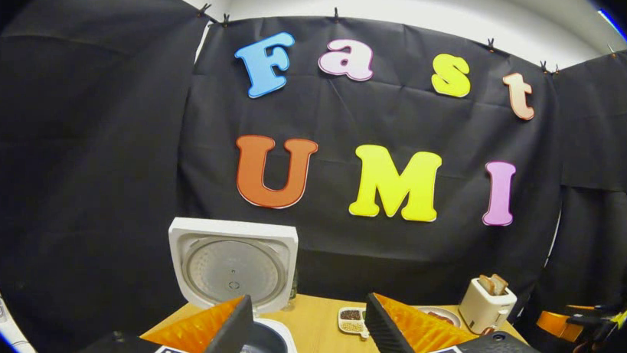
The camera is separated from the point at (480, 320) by 51.4 cm.
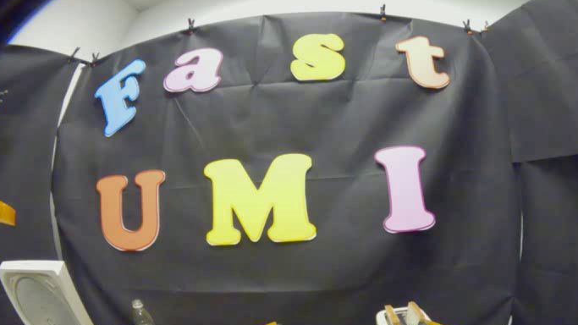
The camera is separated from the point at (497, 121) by 85.7 cm.
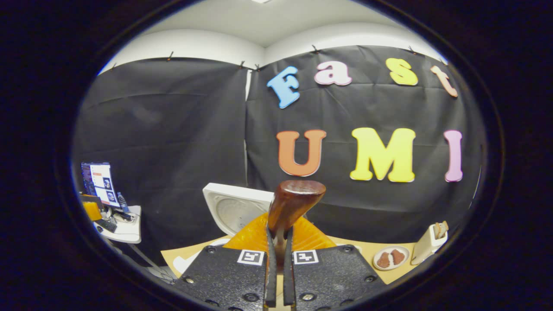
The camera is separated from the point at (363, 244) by 46.7 cm.
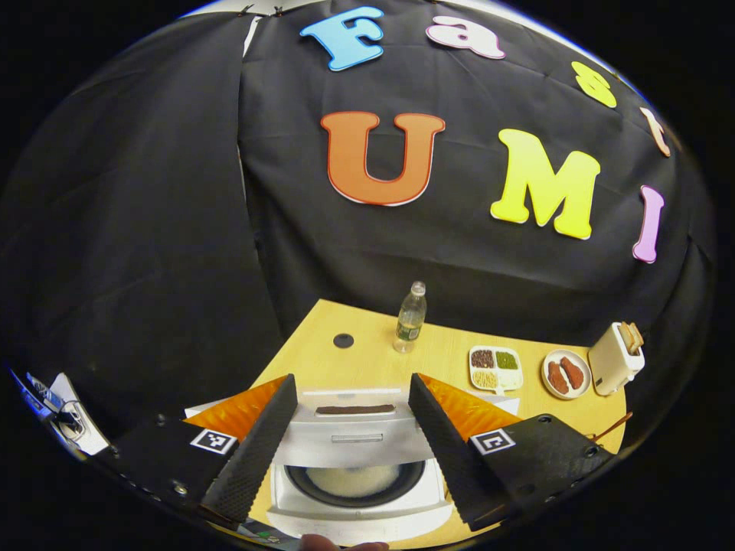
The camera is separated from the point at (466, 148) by 52.8 cm.
